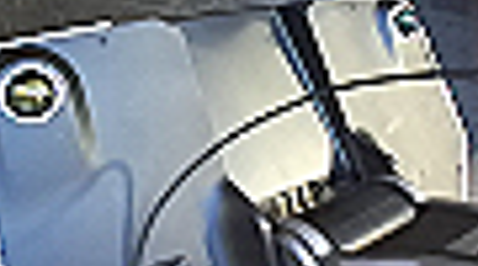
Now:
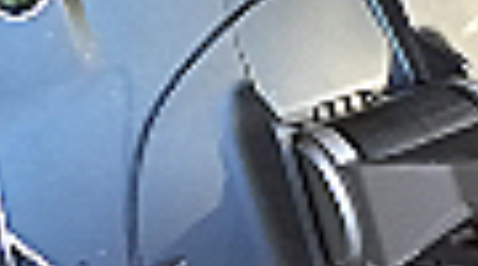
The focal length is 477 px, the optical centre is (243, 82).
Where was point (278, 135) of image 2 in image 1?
[262, 228]
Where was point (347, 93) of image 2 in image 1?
[300, 183]
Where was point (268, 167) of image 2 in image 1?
[250, 257]
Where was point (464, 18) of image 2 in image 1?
[385, 120]
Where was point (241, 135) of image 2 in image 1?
[226, 227]
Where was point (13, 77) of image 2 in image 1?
[25, 177]
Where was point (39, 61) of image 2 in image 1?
[50, 161]
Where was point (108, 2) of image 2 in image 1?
[111, 106]
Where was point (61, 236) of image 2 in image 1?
out of view
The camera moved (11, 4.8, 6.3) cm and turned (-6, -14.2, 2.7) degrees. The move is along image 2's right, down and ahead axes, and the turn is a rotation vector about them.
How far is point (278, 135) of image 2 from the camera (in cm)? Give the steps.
Same point in image 1: (262, 228)
Lens distortion: small
Corrected for the turn = (262, 228) rotated by (6, 14.2, -2.7) degrees = (388, 176)
Parallax in x = 388 - 278 = 110 px
Pixels from centre = 388 - 243 = 145 px
Depth = (focal length * move right - pixels from centre * move ahead) / parallax = (477 * 11 - 145 * 6.3) / 110 = (5247 - 913.5) / 110 = 4333.5 / 110 = 39.4 cm
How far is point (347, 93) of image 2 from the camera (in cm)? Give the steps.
Same point in image 1: (300, 183)
Lens distortion: small
Corrected for the turn = (300, 183) rotated by (6, 14.2, -2.7) degrees = (428, 130)
Parallax in x = 428 - 347 = 81 px
Pixels from centre = 428 - 243 = 185 px
Depth = (focal length * move right - pixels from centre * move ahead) / parallax = (477 * 11 - 185 * 6.3) / 81 = (5247 - 1165.5) / 81 = 4081.5 / 81 = 50.4 cm
